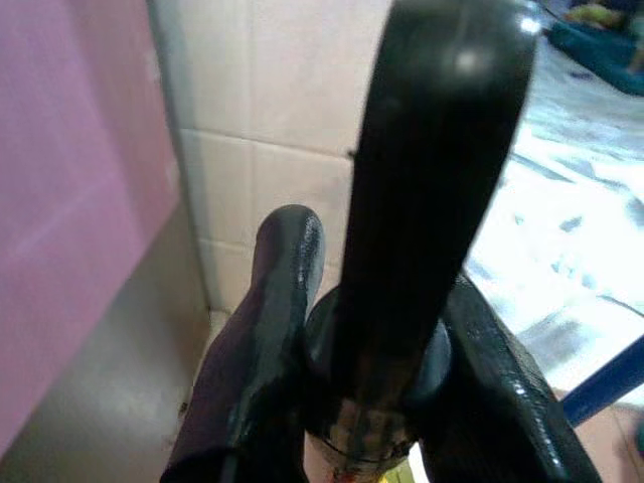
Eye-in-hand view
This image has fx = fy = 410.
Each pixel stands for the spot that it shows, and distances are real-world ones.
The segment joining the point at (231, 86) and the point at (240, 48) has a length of two inches.
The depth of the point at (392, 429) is three inches.
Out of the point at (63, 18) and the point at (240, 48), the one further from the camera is the point at (240, 48).
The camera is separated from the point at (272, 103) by twenty-three inches.
